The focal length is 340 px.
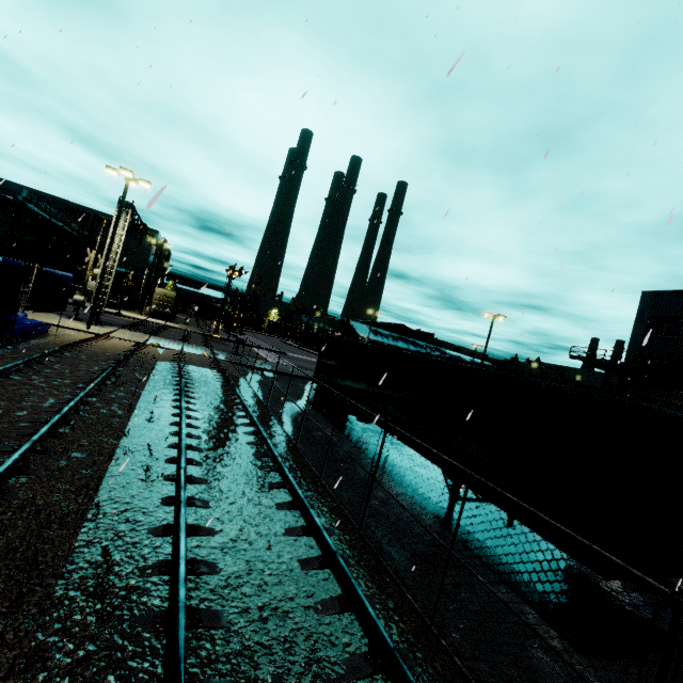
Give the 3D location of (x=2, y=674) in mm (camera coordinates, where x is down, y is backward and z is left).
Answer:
(2678, -2742, 2721)

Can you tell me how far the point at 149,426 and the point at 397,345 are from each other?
188ft

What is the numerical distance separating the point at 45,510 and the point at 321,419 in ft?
38.4

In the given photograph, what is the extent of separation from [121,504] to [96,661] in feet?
8.49

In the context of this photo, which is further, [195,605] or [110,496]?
[110,496]

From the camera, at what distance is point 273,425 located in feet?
37.8

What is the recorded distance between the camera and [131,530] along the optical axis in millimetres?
4664

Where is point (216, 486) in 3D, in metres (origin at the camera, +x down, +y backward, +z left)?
(2.71, -6.41, 2.35)

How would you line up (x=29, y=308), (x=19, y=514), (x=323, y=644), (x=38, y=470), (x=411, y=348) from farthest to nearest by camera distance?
(x=411, y=348)
(x=29, y=308)
(x=38, y=470)
(x=19, y=514)
(x=323, y=644)

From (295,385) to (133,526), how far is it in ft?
62.2

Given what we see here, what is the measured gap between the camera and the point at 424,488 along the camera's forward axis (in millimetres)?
10508

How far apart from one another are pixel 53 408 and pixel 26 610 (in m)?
5.98

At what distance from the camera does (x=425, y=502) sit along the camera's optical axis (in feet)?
31.0

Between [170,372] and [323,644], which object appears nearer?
[323,644]

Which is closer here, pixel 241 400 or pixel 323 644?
pixel 323 644

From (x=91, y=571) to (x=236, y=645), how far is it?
1.93m

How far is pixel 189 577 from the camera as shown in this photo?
4066mm

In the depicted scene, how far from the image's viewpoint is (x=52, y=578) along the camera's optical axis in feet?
12.2

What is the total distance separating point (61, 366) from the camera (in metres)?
11.5

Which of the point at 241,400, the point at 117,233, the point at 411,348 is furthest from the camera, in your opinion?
the point at 411,348

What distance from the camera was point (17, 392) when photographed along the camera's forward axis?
8297 mm

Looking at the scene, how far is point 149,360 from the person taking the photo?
1691 centimetres

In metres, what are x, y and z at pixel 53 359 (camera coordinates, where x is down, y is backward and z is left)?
(0.62, -12.11, 10.20)
